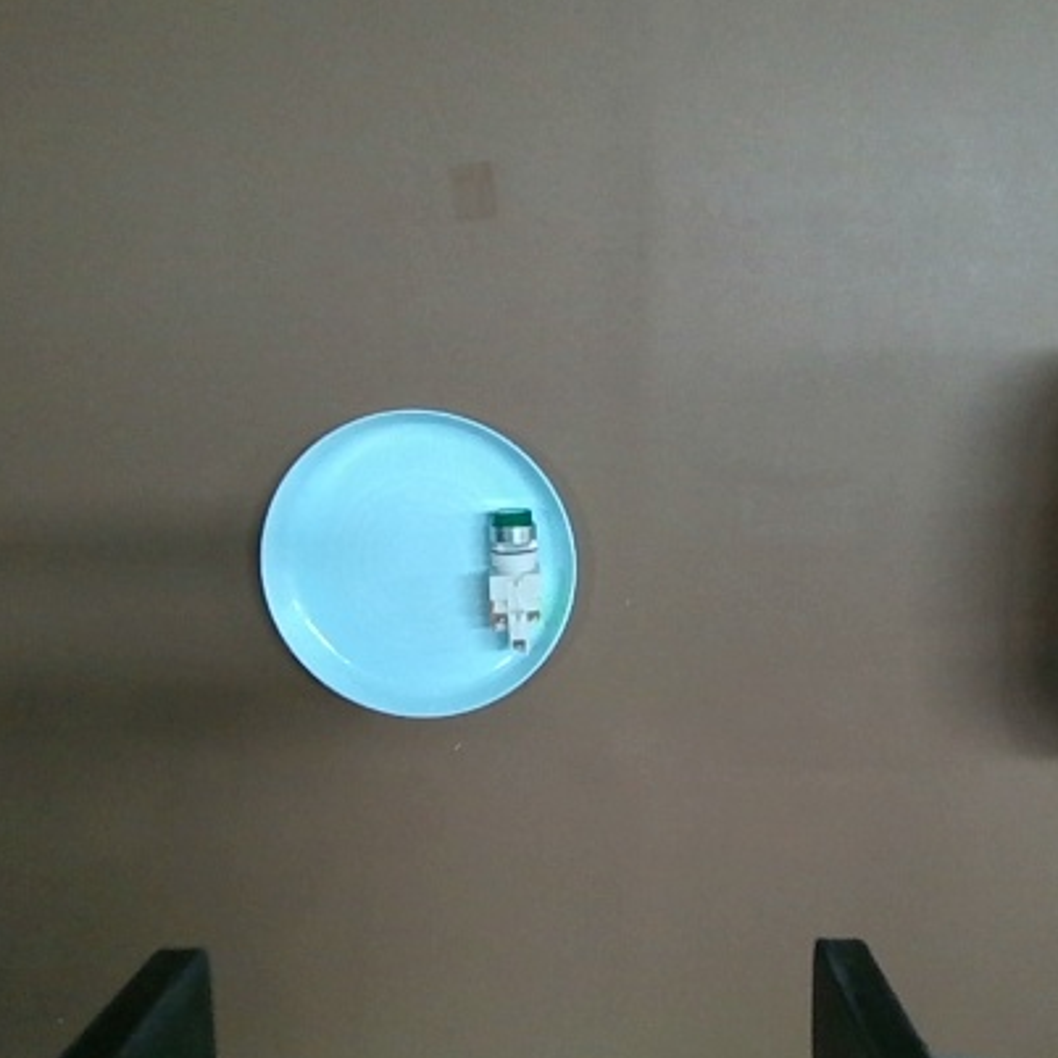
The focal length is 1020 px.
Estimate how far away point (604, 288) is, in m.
0.579
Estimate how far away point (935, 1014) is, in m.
0.689
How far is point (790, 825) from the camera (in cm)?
65.6
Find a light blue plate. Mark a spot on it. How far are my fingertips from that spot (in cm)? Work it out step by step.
Where the fingertips would meet: at (519, 966), depth ≈ 16.4 cm
Light blue plate: at (372, 559), depth ≈ 60.9 cm
Forward = object depth − fingertip depth = 60.9 − 16.4 = 44.5 cm
Right of the fingertips ≈ -11.5 cm
Down from the fingertips ≈ -7.5 cm
Straight-line distance = √(forward² + right² + down²) = √(44.5² + (-11.5)² + (-7.5)²) = 46.6 cm
